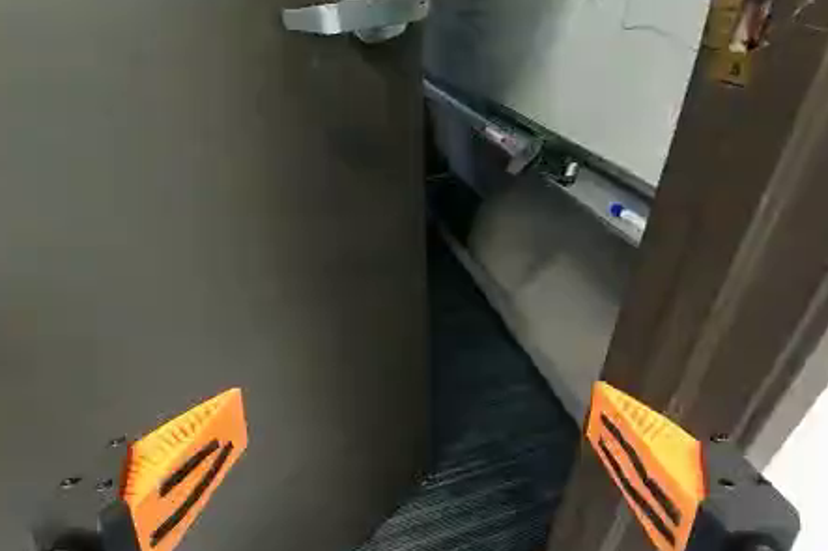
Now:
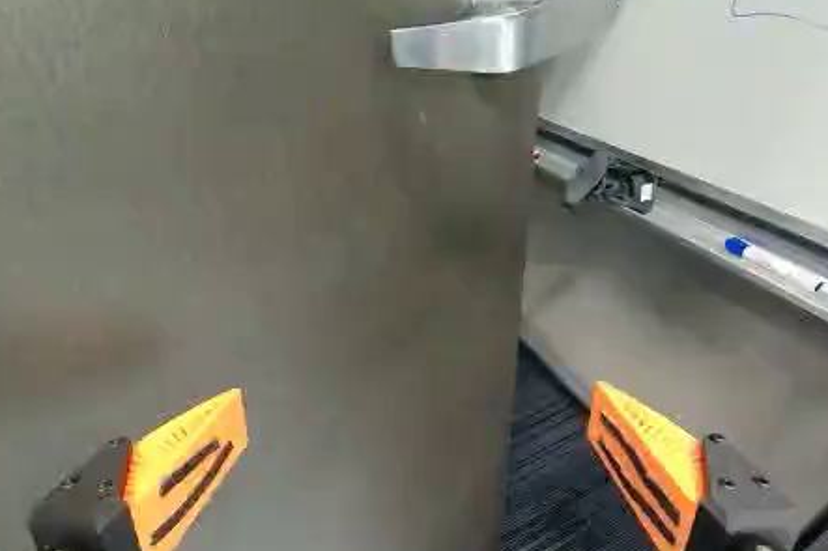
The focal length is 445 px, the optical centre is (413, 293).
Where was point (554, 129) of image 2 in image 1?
[521, 118]
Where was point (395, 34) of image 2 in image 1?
[285, 12]
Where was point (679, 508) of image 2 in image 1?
on the gripper
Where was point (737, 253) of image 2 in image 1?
[616, 215]
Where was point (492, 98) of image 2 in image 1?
[373, 62]
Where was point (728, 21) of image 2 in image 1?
[621, 32]
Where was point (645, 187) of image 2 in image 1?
[571, 165]
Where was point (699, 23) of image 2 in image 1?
[606, 33]
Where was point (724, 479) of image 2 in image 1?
on the gripper
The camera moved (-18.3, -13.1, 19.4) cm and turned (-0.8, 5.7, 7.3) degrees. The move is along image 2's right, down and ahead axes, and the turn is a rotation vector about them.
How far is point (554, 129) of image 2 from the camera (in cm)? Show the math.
In image 1: (521, 118)
Lens distortion: small
With the camera's turn undone = (521, 118) rotated by (0.8, -5.7, -7.3) degrees = (453, 104)
Disparity in x = 453 − 554 = -101 px
Pixels from centre = 453 − 413 = 40 px
Depth = (focal length × move right − pixels from centre × move ahead) / disparity = (445 × (-18.3) − 40 × 19.4) / (-101) = (-8143.5 − 776) / (-101) = -8919.5 / (-101) = 88.3 cm
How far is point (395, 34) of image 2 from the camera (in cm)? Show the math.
In image 1: (285, 12)
Lens distortion: small
With the camera's turn undone = (285, 12) rotated by (0.8, -5.7, -7.3) degrees = (197, 14)
Disparity in x = 197 − 395 = -198 px
Pixels from centre = 197 − 413 = -216 px
Depth = (focal length × move right − pixels from centre × move ahead) / disparity = (445 × (-18.3) − (-216) × 19.4) / (-198) = (-8143.5 − (-4190.4)) / (-198) = -3953.1 / (-198) = 20.0 cm
